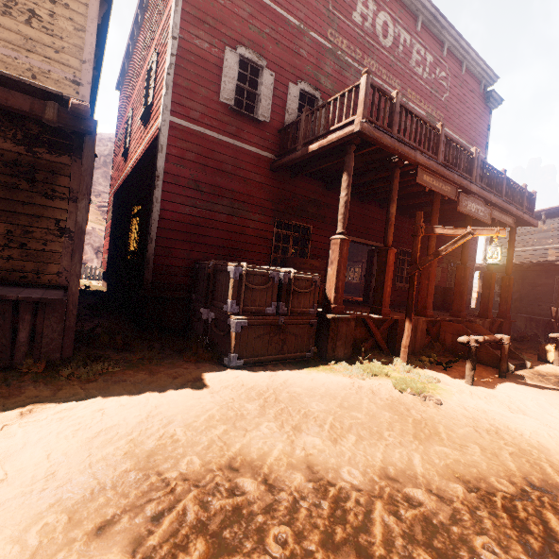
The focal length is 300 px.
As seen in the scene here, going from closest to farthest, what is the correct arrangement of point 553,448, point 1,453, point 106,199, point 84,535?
point 84,535 → point 1,453 → point 553,448 → point 106,199

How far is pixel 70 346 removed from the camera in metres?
4.48

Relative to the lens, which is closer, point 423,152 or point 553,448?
point 553,448

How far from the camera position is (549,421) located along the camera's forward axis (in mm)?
4417

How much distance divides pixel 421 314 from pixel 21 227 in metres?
9.48

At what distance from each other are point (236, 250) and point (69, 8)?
5.78m

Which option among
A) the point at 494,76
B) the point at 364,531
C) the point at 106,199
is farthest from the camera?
the point at 106,199

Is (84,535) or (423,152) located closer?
(84,535)

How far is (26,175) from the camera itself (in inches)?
215

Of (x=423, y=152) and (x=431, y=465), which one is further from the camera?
(x=423, y=152)

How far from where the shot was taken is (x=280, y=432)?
3.25 m

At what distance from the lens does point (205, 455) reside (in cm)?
271

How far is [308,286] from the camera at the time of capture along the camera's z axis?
628 cm

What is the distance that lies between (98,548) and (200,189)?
22.6 ft

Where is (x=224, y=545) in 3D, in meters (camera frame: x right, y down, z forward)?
(-0.34, 1.62, 1.85)

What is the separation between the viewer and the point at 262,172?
27.6ft

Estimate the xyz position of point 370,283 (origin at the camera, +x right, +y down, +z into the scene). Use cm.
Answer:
(348, 16, 1166)

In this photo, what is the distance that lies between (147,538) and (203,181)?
698 cm

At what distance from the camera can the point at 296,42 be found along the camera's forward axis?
8724mm

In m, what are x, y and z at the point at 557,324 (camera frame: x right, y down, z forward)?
(11.25, 1.81, 12.45)

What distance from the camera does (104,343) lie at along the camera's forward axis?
18.4 feet

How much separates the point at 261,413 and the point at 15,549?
2.37m

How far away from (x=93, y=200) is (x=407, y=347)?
41961mm
